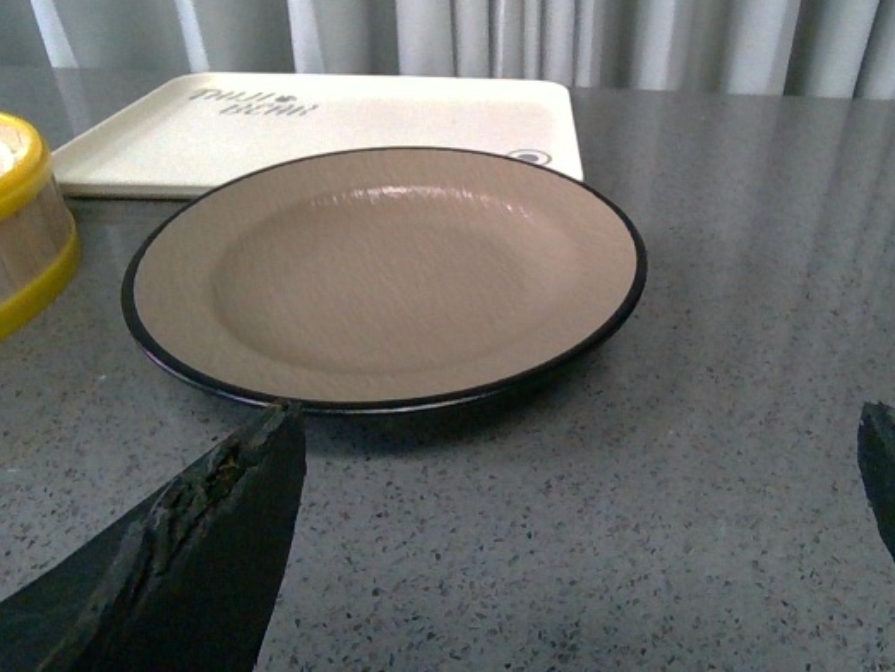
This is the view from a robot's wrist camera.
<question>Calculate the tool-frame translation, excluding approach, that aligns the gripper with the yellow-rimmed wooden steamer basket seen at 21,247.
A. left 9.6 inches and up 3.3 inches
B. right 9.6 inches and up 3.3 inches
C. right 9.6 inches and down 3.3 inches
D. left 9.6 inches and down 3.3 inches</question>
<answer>D. left 9.6 inches and down 3.3 inches</answer>
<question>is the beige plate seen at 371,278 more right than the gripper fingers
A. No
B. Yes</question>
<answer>A. No</answer>
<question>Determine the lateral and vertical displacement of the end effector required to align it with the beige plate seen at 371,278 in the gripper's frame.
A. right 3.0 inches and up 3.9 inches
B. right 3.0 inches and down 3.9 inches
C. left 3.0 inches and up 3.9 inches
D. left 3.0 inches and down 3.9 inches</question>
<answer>D. left 3.0 inches and down 3.9 inches</answer>
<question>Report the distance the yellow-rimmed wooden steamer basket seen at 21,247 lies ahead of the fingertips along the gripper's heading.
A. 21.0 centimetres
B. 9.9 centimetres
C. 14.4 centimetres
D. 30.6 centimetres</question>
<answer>A. 21.0 centimetres</answer>
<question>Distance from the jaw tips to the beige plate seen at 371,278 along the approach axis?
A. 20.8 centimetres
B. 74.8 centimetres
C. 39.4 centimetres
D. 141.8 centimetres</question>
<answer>A. 20.8 centimetres</answer>
